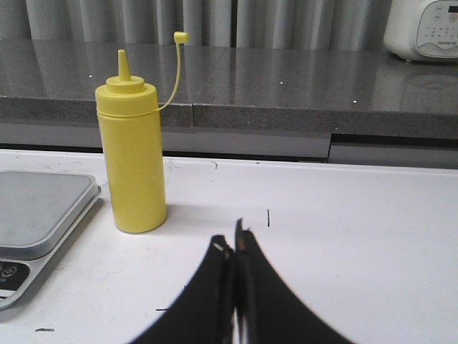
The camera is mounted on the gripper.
[INFO] lateral correction for the scale at (x=44, y=206): Left 20.9 cm.
[INFO] axial distance tip to the scale at (x=44, y=206): 25.5 cm.
[INFO] hand move to the bottle: Left 10.1 cm, up 0.2 cm, forward 24.3 cm.
